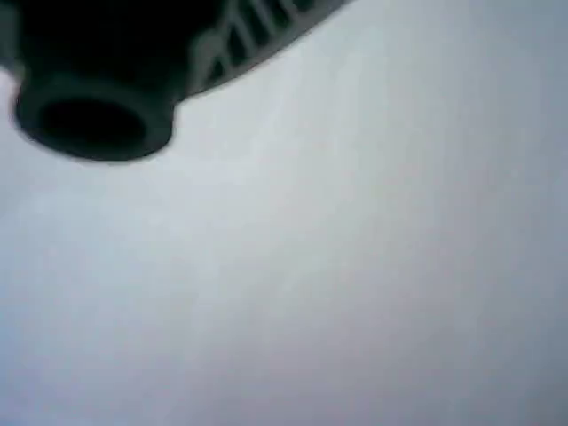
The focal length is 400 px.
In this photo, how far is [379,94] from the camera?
233 mm

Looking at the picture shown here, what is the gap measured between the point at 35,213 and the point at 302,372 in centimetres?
18.5

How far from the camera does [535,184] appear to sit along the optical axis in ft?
0.779

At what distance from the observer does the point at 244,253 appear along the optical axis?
0.786 ft

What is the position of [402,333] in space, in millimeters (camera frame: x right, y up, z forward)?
(74, -76, 244)

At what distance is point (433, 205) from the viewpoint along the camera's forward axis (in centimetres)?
23.8

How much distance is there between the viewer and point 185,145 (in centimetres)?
23.5

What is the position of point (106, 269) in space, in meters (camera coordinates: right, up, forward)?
(-0.102, -0.037, 0.240)

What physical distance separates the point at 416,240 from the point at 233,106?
0.133 metres

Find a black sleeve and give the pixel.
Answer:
(90, 120)

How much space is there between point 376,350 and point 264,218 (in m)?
0.104

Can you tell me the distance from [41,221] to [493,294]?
27.2 centimetres

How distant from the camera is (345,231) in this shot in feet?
0.784

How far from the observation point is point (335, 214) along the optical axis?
238 millimetres

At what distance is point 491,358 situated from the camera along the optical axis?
0.245 m
